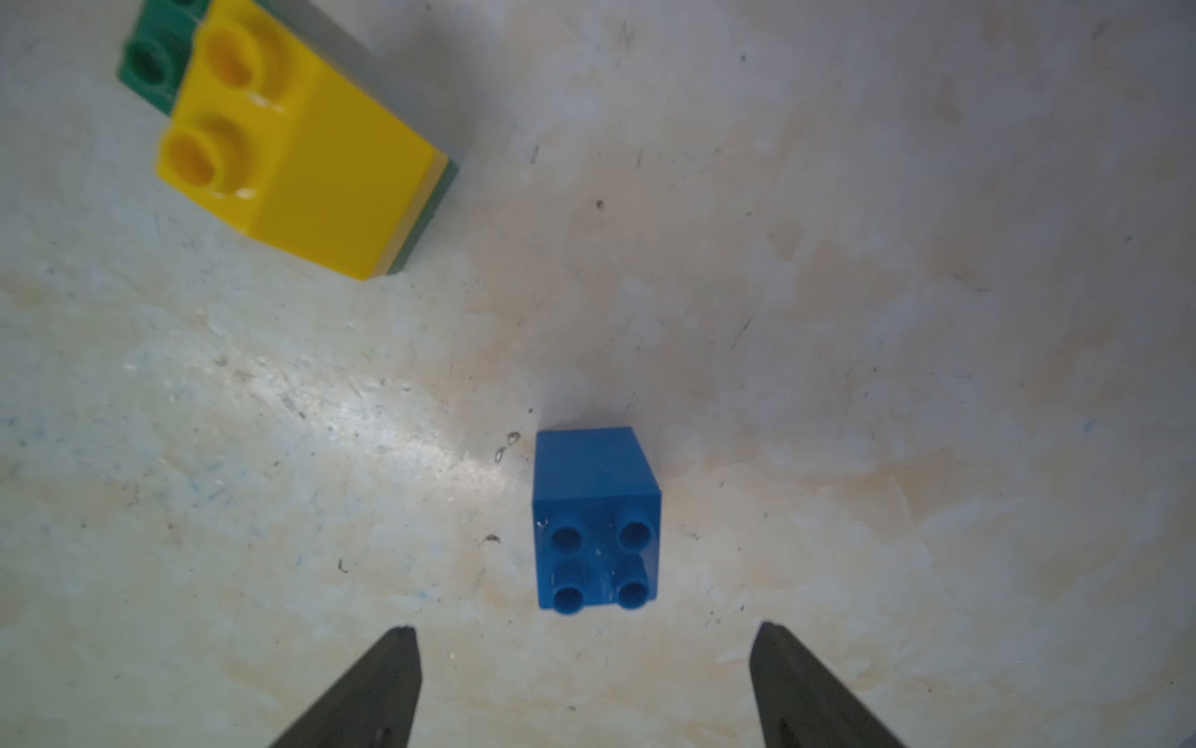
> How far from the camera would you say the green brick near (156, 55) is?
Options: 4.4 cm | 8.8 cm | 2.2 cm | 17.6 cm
8.8 cm
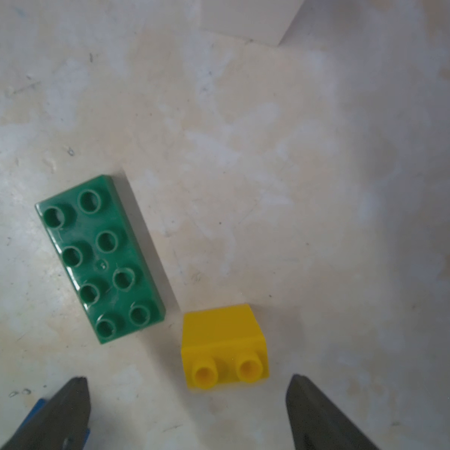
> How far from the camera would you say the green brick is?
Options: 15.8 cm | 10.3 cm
10.3 cm
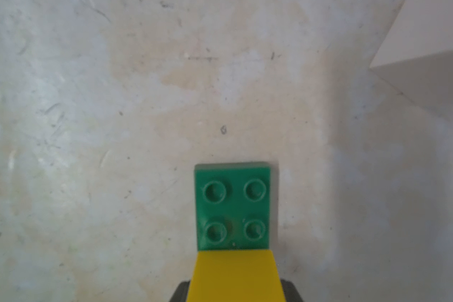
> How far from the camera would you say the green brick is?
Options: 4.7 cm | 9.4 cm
9.4 cm
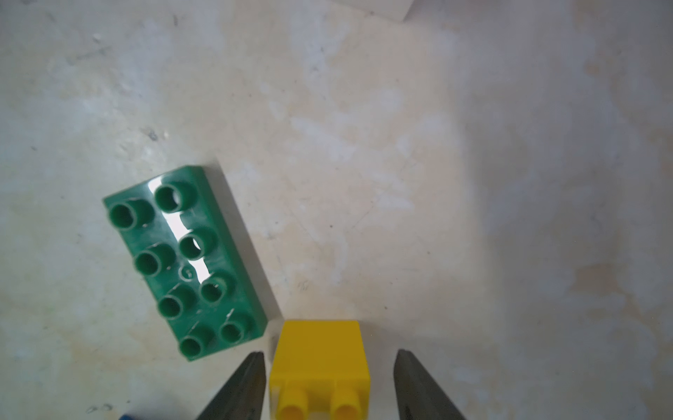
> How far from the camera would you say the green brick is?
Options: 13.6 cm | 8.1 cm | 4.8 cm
8.1 cm
